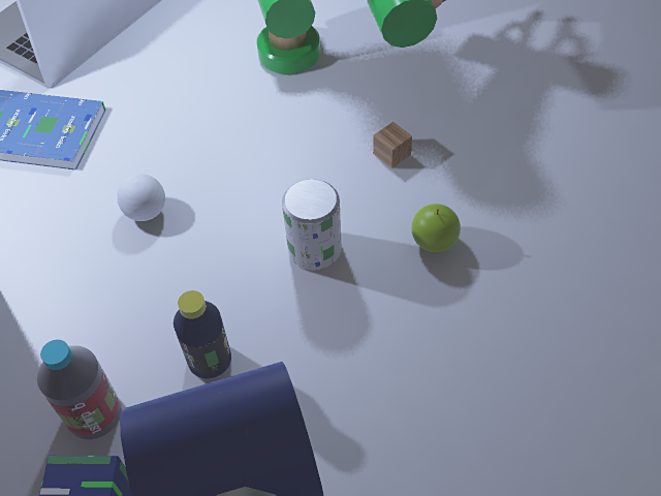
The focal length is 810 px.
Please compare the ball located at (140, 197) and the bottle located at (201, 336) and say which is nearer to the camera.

The bottle.

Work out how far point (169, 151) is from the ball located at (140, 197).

About 15.2 cm.

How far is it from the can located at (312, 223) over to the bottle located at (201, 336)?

About 20.0 cm.

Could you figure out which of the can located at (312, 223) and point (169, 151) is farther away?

Point (169, 151).

